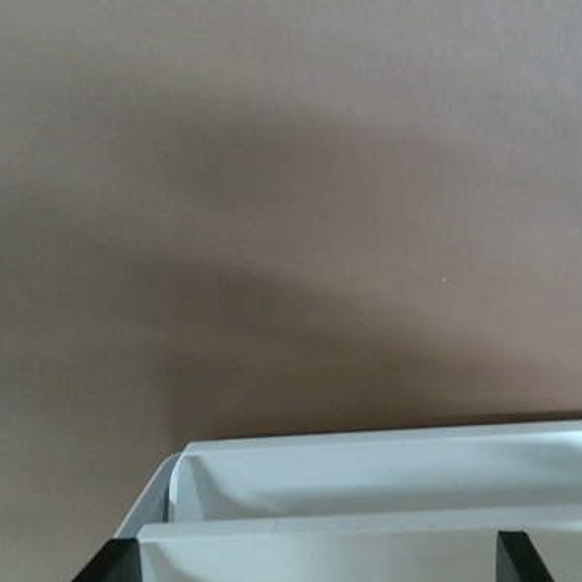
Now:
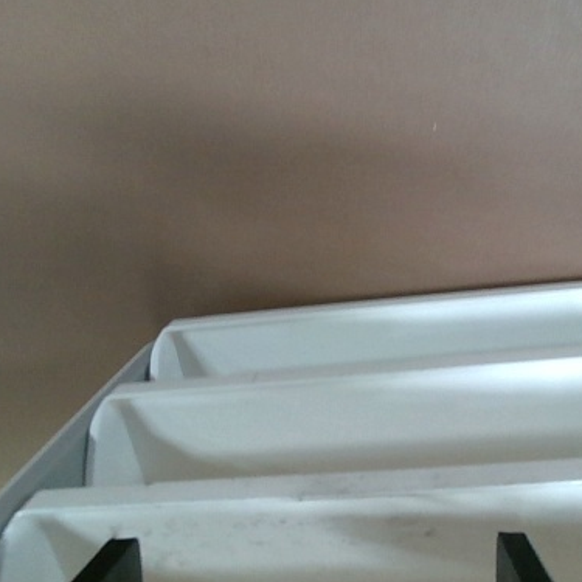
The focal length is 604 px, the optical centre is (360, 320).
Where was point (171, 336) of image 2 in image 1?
[188, 459]
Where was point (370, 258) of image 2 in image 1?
[379, 391]
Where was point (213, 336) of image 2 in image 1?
[229, 459]
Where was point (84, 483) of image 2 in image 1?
out of view
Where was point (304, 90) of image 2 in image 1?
[324, 246]
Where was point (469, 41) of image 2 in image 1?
[478, 210]
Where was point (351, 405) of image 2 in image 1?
[366, 553]
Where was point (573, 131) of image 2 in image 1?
[569, 289]
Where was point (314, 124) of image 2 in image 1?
[332, 275]
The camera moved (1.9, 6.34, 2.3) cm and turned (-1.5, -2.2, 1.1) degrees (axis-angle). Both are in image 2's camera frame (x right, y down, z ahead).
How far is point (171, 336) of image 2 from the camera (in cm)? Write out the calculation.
In image 1: (188, 459)
Lens distortion: small
Without the rotation = (188, 459) rotated by (1.5, 2.2, -1.1) degrees = (216, 444)
Parallax in y = 444 - 336 = 108 px
Pixels from centre = 444 - 320 = 124 px
Depth = (focal length * move down - pixels from centre * move ahead) / parallax = (604 * 6.34 - 124 * 2.3) / 108 = (3829.36 - 285.2) / 108 = 3544.16 / 108 = 32.8 cm
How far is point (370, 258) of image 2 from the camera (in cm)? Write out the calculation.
In image 1: (379, 391)
Lens distortion: small
Without the rotation = (379, 391) rotated by (1.5, 2.2, -1.1) degrees = (403, 375)
Parallax in y = 375 - 258 = 117 px
Pixels from centre = 375 - 320 = 55 px
Depth = (focal length * move down - pixels from centre * move ahead) / parallax = (604 * 6.34 - 55 * 2.3) / 117 = (3829.36 - 126.5) / 117 = 3702.86 / 117 = 31.6 cm
